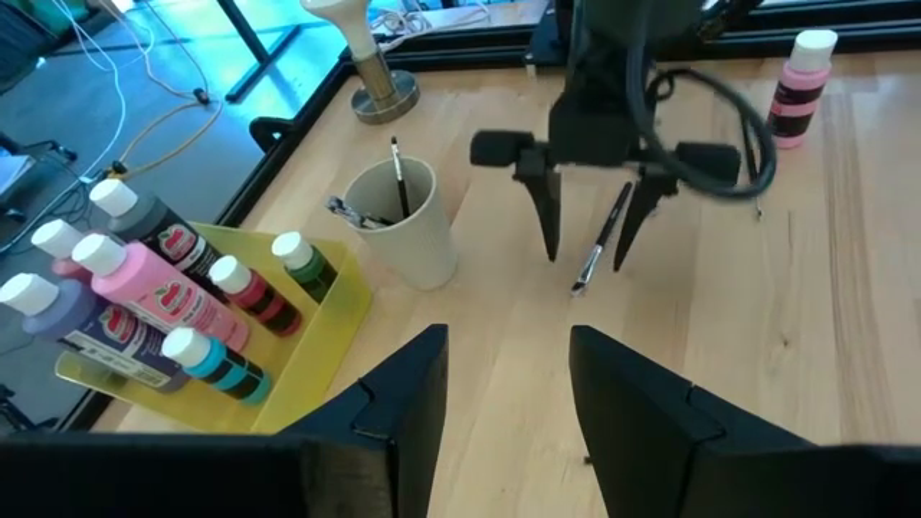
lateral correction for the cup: Left
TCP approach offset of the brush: 312 millimetres
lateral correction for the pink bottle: Right
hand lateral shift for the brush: Right 117 millimetres
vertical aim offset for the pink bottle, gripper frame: Up 63 millimetres
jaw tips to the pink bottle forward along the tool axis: 314 millimetres
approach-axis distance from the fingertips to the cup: 250 millimetres
